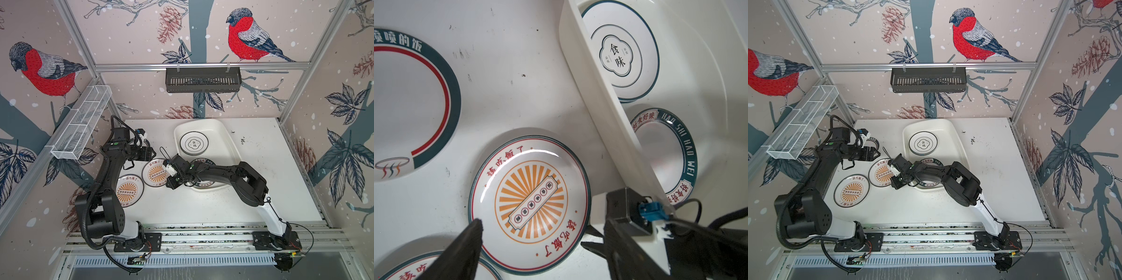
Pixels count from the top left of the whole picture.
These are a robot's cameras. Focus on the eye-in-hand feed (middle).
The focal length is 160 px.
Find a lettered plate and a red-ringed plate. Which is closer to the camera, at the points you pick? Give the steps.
Lettered plate: at (661, 153), depth ~ 31.4 cm
Red-ringed plate: at (385, 104), depth ~ 20.9 cm
Compare the depths: 20.9 < 31.4
Answer: red-ringed plate
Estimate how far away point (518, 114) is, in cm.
25.7
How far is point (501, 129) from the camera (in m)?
0.25
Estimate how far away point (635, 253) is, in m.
0.07
